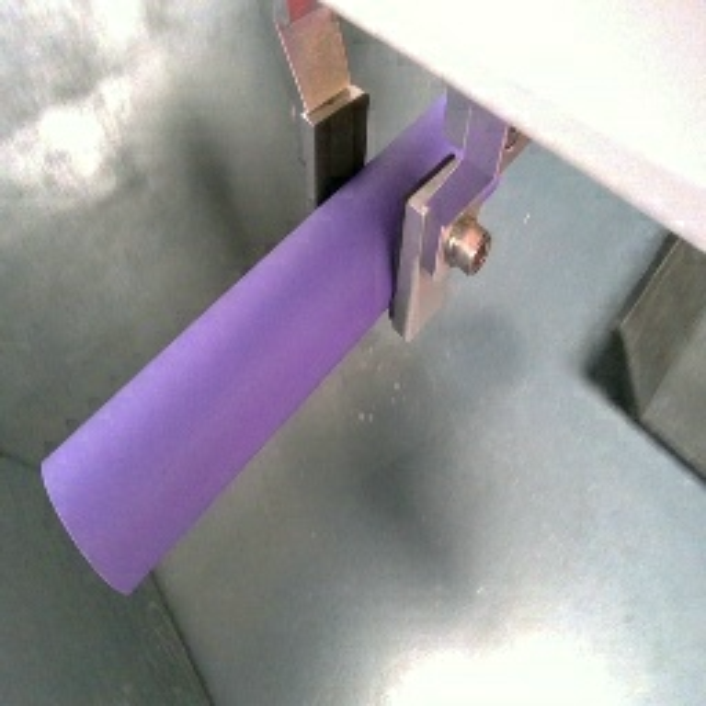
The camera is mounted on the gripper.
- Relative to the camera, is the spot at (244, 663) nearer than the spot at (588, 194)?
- yes
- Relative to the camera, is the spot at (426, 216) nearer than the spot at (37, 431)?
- yes
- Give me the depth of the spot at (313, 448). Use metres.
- The z-distance from the camera to the spot at (313, 448) is 0.210 metres.
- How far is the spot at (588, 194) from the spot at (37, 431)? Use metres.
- Measured point to point, the spot at (588, 194) and the spot at (37, 431) are 0.333 metres apart.
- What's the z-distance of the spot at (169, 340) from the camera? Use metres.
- Looking through the camera, the spot at (169, 340) is about 0.203 metres away.
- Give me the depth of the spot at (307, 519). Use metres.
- From the lens, the spot at (307, 519) is about 0.194 metres away.
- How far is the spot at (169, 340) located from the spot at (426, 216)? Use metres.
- The spot at (426, 216) lies at a distance from the spot at (169, 340) of about 0.136 metres.
